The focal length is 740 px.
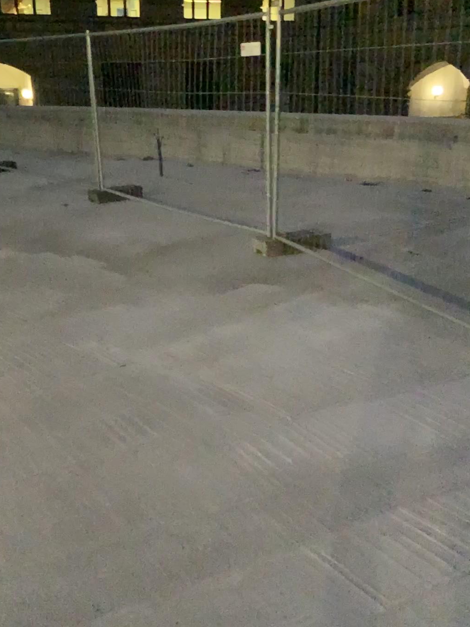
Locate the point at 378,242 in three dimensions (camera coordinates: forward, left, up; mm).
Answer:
(4925, -956, 472)

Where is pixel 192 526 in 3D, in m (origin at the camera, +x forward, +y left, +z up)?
(2.56, 0.15, -0.74)

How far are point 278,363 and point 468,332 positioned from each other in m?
1.27

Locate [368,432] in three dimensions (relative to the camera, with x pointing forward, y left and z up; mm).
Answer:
(3254, -587, -526)

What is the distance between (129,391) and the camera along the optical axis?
3.67 m

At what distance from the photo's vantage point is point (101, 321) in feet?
15.4

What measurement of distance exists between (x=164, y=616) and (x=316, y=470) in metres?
1.01

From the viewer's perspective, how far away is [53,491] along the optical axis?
2.77m

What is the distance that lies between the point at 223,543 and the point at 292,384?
1401 millimetres

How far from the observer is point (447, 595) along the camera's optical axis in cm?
222

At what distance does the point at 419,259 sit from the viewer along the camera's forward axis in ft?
15.3

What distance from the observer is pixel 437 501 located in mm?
2714

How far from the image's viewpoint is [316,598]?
220cm

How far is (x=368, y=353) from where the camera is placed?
4174 millimetres

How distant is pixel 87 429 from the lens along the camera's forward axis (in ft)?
10.7
